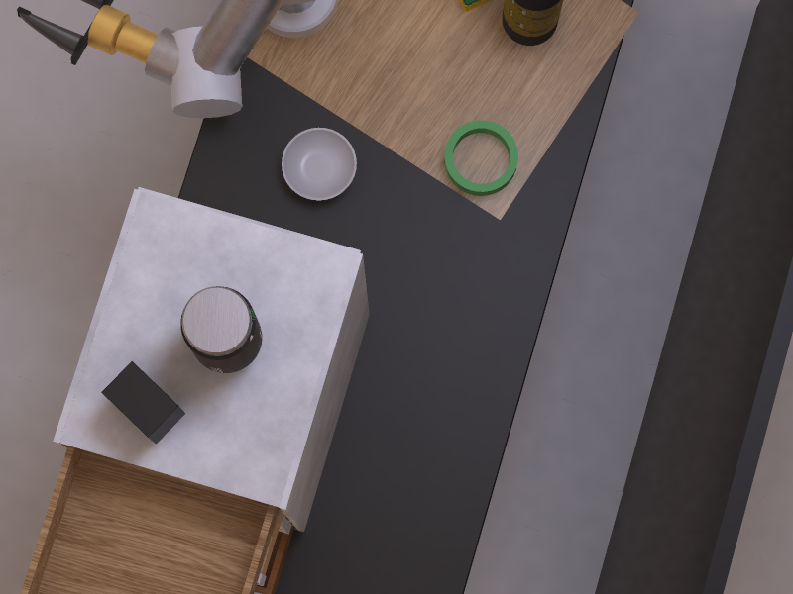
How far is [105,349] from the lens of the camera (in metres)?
2.264

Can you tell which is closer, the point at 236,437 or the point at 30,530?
the point at 236,437

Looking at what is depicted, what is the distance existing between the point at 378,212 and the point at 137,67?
987 millimetres

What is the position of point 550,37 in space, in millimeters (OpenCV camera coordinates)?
(208, -351, 2747)

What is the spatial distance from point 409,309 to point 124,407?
1.966 ft

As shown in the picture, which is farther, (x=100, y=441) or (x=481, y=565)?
(x=481, y=565)

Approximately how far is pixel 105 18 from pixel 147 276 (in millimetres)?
501

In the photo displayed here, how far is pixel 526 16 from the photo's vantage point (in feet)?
8.616

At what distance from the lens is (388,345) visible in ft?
8.780

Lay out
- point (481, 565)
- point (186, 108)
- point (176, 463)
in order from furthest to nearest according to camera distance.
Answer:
1. point (481, 565)
2. point (186, 108)
3. point (176, 463)

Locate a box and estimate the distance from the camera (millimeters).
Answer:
(144,402), 2182 millimeters

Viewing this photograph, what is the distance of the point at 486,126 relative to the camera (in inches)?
106.38

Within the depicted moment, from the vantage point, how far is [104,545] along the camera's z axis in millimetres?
2303

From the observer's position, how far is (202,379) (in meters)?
2.258

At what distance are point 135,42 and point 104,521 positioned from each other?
67.1 cm

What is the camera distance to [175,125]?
11.586 feet

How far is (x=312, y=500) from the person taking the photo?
8.606ft

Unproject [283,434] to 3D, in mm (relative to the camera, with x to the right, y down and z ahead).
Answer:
(-124, 151, 2247)
